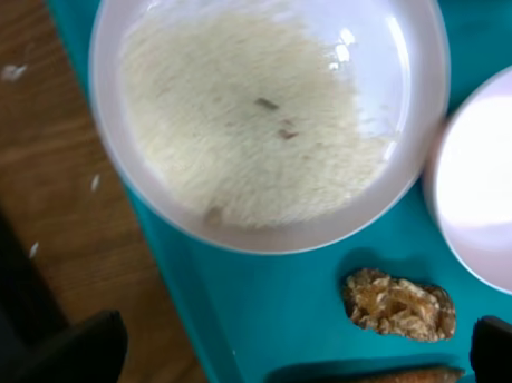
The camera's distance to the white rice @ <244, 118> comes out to 8 inches.
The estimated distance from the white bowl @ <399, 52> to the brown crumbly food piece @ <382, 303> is 6 inches.
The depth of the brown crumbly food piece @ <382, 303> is 8 inches.
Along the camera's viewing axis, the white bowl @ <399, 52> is 8 inches out.
